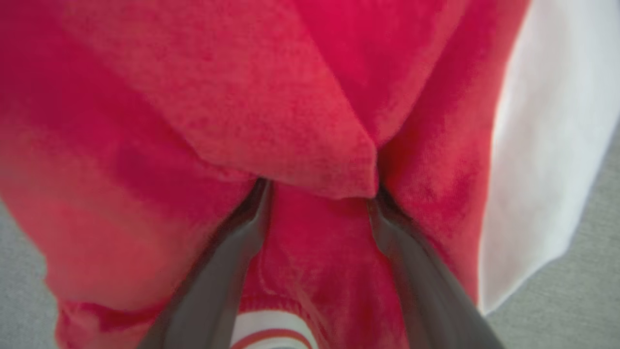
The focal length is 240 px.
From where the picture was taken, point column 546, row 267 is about 90 millimeters away.
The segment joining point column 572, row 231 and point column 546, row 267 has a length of 18 millimeters.
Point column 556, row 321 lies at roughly 93 millimeters from the camera.
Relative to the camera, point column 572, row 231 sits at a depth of 88 millimeters.
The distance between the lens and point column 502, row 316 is 93 millimeters.
